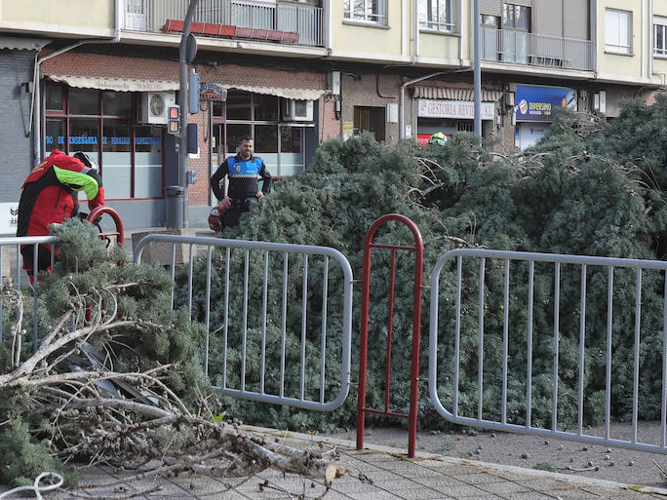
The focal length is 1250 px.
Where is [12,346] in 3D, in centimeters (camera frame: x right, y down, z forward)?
(-162, 48, 638)

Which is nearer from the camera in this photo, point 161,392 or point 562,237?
point 161,392

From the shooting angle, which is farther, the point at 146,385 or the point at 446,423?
the point at 446,423

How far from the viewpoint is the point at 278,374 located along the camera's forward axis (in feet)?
26.2

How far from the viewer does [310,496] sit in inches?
225

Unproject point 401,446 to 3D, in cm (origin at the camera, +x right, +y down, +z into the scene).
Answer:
(43, 126, 806)

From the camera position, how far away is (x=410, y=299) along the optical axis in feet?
29.7

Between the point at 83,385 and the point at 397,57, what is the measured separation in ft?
95.5

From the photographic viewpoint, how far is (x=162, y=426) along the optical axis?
6.02 metres

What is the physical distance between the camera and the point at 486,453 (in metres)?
8.27

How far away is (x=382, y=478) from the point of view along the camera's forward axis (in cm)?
618

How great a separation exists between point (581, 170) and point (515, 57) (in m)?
28.6

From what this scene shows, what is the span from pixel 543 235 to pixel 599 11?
3258cm

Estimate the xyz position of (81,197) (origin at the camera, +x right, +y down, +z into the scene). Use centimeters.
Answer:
(-423, -89, 2109)

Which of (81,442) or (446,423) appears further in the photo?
(446,423)

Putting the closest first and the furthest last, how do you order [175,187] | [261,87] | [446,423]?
[446,423]
[175,187]
[261,87]

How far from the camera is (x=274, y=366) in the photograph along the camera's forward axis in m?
8.11

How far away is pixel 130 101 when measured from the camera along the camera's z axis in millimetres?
29799

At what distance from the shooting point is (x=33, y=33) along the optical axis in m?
26.4

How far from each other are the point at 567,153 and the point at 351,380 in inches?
134

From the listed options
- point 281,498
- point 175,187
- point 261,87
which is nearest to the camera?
point 281,498

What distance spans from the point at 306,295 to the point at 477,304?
1406 mm

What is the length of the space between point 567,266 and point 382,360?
1.67m
